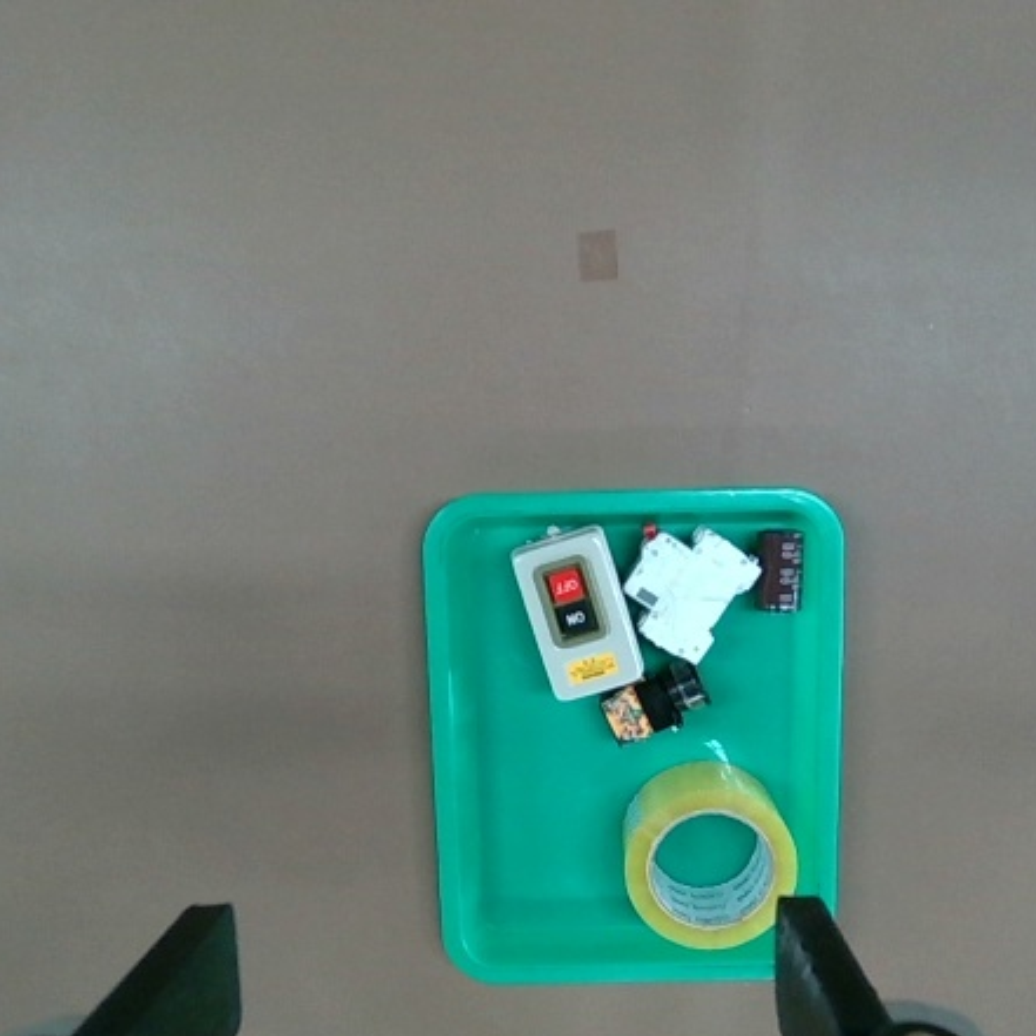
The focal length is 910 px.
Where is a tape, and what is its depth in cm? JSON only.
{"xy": [727, 915], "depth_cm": 59.3}
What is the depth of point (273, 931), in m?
0.643
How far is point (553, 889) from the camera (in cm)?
63.4
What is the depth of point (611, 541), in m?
0.583
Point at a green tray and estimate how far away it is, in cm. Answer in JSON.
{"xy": [532, 776], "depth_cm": 62.0}
